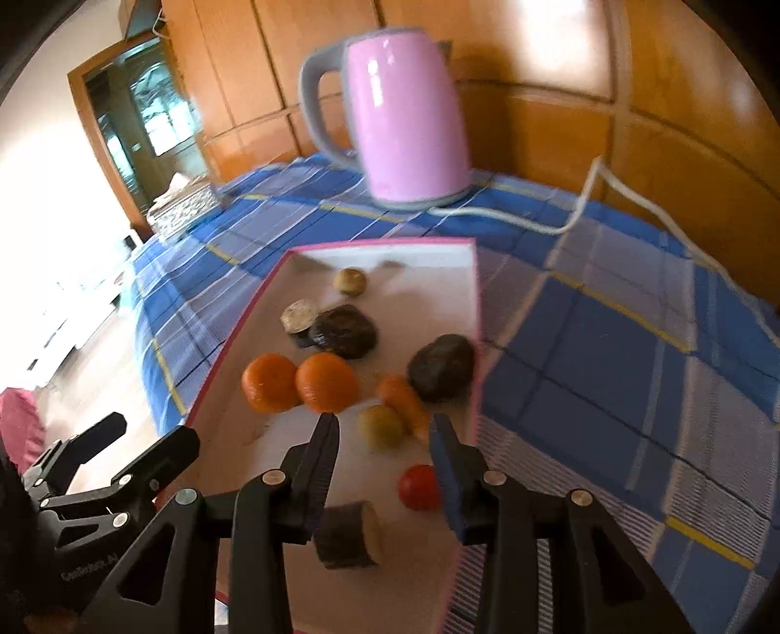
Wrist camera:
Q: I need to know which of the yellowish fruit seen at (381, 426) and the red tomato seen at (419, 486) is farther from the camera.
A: The yellowish fruit, I'd say.
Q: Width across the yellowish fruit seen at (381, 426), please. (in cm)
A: Maybe 2.3 cm.
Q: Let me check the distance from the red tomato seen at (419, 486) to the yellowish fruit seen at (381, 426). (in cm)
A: About 4.0 cm.
